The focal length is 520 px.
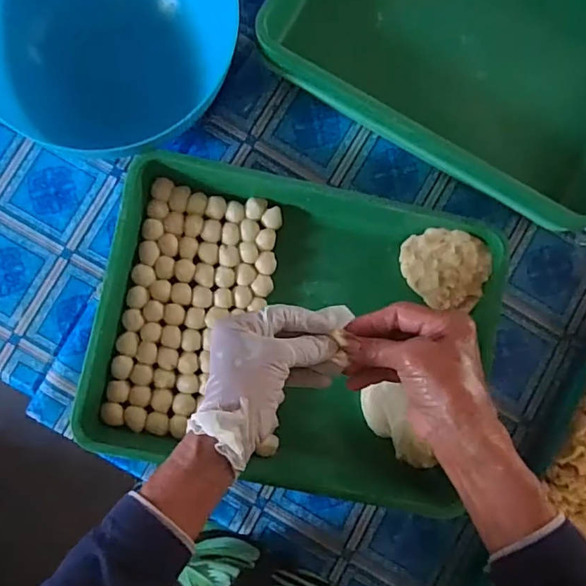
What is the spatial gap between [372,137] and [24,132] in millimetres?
338

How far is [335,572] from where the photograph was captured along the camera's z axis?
482 millimetres

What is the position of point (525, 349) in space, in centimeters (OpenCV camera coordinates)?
(22.9, 5.6, 53.2)

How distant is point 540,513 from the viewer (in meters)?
0.332

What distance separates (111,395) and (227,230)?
18.7 cm

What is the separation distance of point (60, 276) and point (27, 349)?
0.080 metres

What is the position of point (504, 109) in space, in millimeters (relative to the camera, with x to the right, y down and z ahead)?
(205, -180, 529)

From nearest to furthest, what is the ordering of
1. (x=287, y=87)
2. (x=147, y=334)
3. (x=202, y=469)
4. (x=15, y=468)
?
1. (x=202, y=469)
2. (x=147, y=334)
3. (x=287, y=87)
4. (x=15, y=468)

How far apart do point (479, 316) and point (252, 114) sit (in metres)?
0.293

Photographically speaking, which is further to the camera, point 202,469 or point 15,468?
point 15,468

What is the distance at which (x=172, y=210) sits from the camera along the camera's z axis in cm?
48.0

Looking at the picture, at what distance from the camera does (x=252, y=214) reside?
0.488m

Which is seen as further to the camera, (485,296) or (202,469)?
(485,296)

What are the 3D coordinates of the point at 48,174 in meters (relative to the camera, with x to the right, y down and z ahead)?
(-0.255, -0.123, 0.519)

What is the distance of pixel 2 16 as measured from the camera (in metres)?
0.444

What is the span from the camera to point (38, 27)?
0.459 m

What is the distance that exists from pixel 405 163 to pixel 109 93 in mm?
300

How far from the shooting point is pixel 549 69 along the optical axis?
0.514 metres

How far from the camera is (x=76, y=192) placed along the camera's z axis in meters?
0.523

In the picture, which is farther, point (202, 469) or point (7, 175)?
point (7, 175)

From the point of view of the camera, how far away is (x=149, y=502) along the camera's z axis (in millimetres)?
313

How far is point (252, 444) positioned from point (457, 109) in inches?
15.41

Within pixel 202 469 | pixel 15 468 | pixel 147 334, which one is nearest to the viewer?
pixel 202 469
